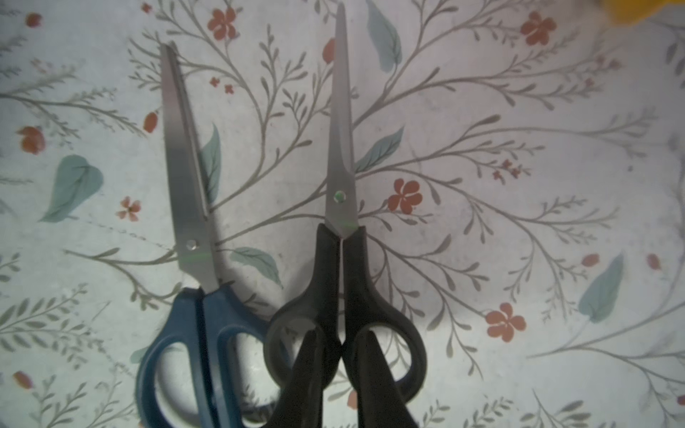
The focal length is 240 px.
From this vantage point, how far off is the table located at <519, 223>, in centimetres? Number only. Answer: 11.3
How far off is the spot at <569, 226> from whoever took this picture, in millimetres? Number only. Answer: 113
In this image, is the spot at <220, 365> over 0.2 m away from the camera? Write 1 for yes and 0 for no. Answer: 0
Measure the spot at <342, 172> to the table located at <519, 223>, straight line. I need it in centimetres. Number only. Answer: 8.6
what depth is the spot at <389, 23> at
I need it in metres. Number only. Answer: 0.106
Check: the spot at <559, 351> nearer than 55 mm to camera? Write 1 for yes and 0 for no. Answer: 0
